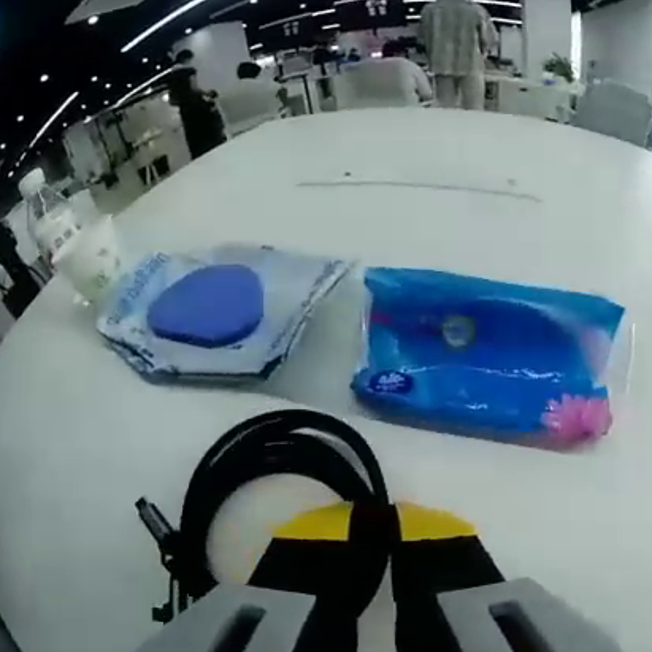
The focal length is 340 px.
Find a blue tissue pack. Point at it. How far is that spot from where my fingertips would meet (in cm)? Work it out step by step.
Where the fingertips would meet: at (400, 500), depth ≈ 12.8 cm
Blue tissue pack: at (467, 356), depth ≈ 15.8 cm
Ahead = object depth - fingertip depth = 15.8 - 12.8 = 3.0 cm
Right of the fingertips ≈ 3.4 cm
Down from the fingertips ≈ -5.9 cm
Straight-line distance = √(ahead² + right² + down²) = √(3.0² + 3.4² + (-5.9)²) = 7.4 cm
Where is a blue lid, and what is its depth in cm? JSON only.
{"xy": [213, 308], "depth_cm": 20.9}
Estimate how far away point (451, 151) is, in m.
0.411
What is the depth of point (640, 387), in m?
0.149
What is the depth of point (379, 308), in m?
0.157
